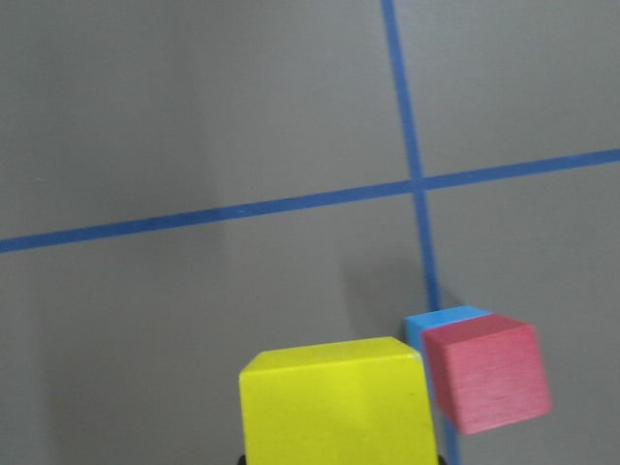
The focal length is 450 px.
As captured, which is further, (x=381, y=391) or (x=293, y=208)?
(x=293, y=208)

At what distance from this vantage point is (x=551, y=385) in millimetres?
344

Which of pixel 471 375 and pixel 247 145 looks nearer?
pixel 471 375

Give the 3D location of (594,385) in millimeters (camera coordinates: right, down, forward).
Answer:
(219, 116, 345)

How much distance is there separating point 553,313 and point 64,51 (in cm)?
42.6

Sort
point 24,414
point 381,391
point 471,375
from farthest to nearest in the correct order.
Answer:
point 24,414
point 471,375
point 381,391

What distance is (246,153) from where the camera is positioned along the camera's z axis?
0.34m

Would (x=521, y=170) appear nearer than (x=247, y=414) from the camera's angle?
No

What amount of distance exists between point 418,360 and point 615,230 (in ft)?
0.99

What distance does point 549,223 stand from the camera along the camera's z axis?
1.143 ft

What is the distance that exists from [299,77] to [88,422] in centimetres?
30.5

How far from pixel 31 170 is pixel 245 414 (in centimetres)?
30.0

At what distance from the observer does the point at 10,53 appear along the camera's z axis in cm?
34.2

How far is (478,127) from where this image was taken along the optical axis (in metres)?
0.35

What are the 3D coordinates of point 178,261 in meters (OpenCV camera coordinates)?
(-0.099, 0.020, 0.340)

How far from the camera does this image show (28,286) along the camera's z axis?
1.103 ft

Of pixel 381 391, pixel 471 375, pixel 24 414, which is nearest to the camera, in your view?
pixel 381 391

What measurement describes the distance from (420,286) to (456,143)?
0.373 ft

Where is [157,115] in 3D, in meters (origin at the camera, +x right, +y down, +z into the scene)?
(-0.116, -0.091, 0.343)

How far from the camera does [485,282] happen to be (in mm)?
345

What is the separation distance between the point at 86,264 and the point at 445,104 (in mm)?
300

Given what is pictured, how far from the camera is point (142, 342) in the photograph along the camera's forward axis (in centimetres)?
33.7

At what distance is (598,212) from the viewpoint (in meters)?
0.35
